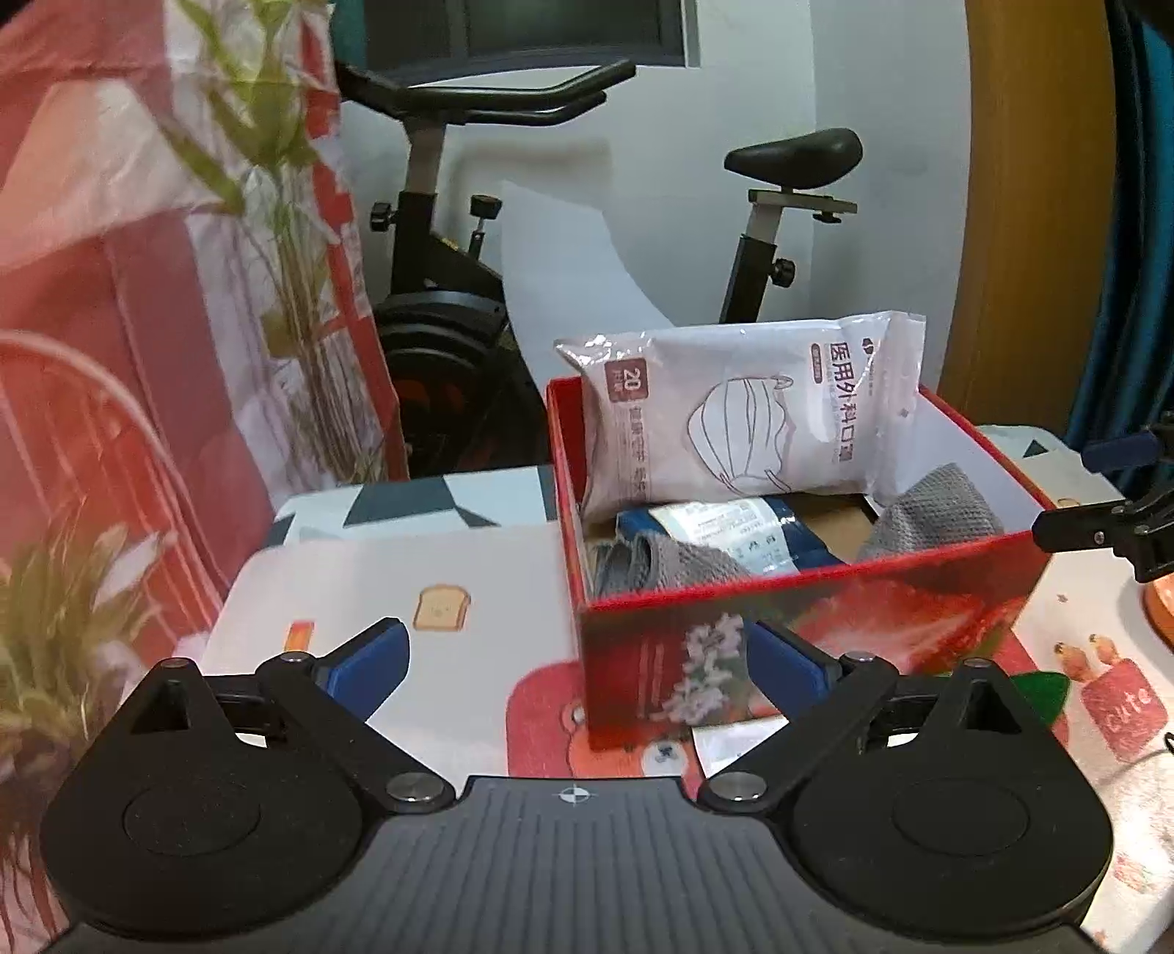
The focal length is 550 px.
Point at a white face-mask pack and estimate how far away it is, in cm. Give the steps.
Location: (711, 412)
Edges: (739, 325), (752, 496)
Apparent size = √((752 - 739)² + (496 - 325)²) = 171 px
Real size ≈ 12.7 cm
Distance = focal length · real size / apparent size = 550 · 12.7 / 171 = 40.8 cm
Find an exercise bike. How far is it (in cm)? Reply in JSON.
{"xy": [470, 402], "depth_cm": 96.2}
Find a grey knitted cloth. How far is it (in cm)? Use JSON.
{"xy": [939, 511], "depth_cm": 28.7}
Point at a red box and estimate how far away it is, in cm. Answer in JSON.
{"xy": [939, 607], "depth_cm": 25.0}
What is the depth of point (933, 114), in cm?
55.3
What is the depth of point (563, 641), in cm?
36.5
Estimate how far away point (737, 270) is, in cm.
87.2
